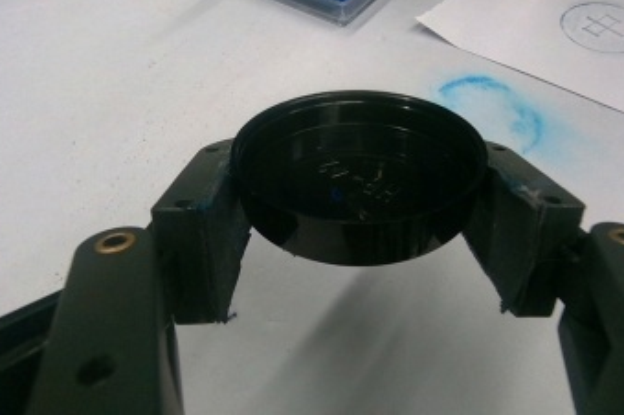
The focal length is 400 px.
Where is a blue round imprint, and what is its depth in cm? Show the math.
Pixel: (509, 123)
Endpoints: (456, 79), (536, 144)
Span in the image = √((536 − 456)² + (144 − 79)²) = 103 px
Real span ≈ 4.7 cm
Distance from the camera = focal length × real span ÷ span in the image = 400 × 4.7 ÷ 103 = 18.3 cm
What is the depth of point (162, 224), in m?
0.068
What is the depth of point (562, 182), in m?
0.151
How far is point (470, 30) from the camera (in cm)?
20.2
